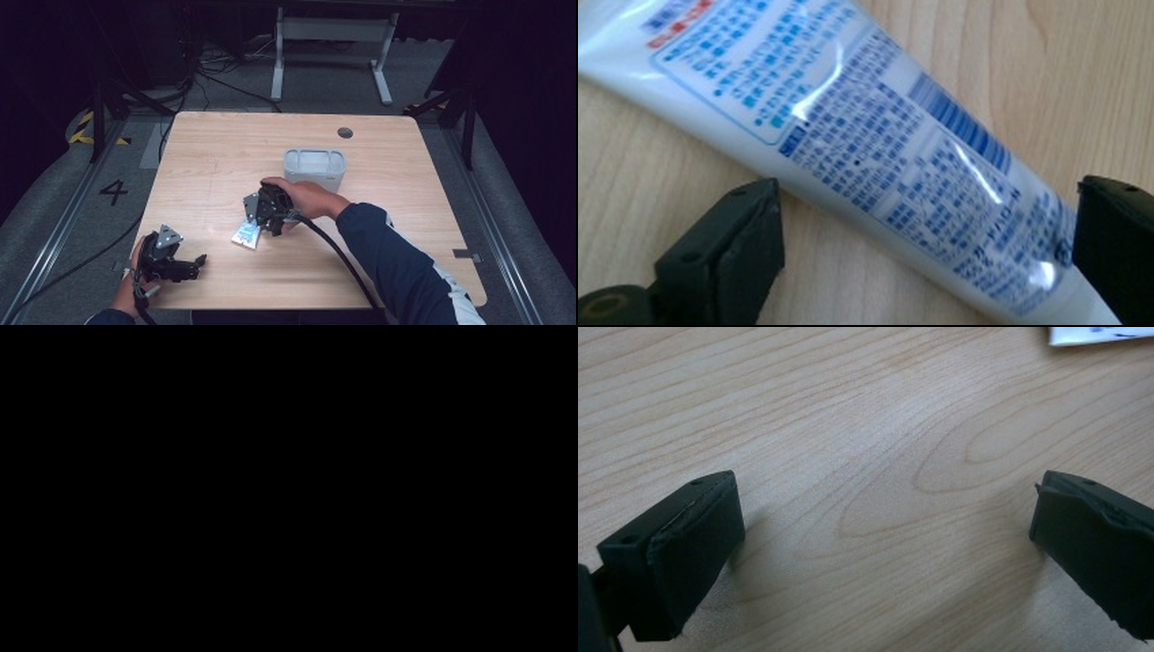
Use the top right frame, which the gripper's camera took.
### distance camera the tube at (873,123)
106 mm

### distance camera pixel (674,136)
107 mm

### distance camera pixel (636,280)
104 mm

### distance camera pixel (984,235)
116 mm

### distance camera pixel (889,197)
109 mm

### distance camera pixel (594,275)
101 mm

